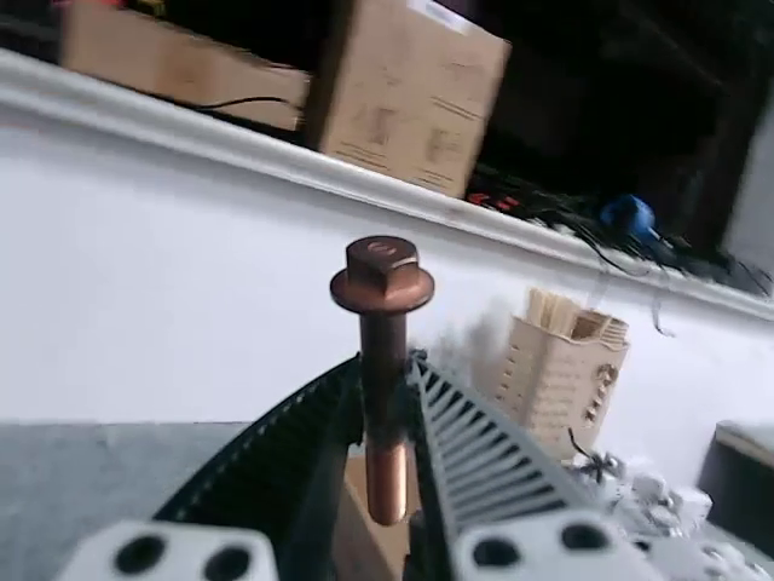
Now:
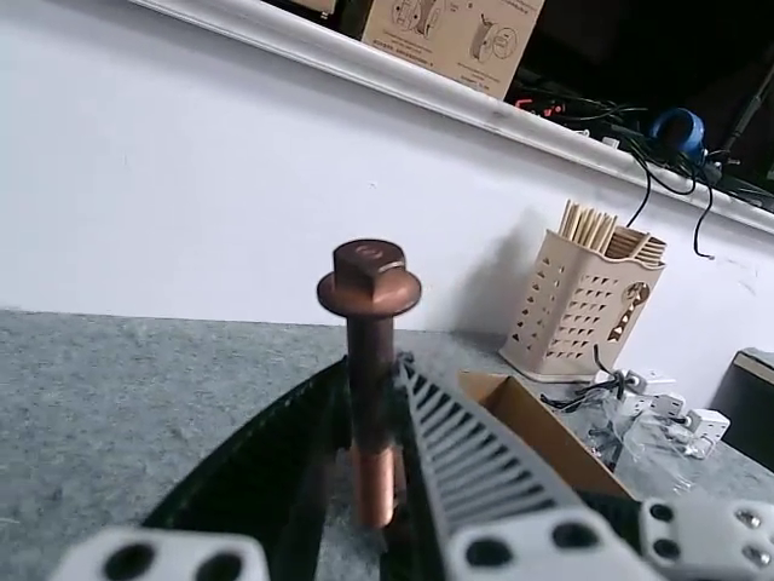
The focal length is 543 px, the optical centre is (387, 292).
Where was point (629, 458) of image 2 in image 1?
hidden
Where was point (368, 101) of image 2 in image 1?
[332, 204]
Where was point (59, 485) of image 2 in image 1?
out of view
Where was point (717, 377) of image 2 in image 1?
[699, 453]
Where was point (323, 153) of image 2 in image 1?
[291, 253]
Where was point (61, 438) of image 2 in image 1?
[18, 559]
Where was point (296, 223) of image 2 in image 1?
[266, 321]
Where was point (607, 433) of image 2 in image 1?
hidden
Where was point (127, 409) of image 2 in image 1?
[88, 525]
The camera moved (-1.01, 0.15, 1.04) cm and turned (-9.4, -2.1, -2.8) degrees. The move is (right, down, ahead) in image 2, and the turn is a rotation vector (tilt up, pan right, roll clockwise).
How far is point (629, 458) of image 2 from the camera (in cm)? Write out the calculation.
Same point in image 1: hidden, so can't triangulate
Depth by eye ≈ 50.3 cm
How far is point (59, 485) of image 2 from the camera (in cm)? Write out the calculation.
Same point in image 1: out of view, so can't triangulate
Depth by eye ≈ 27.9 cm
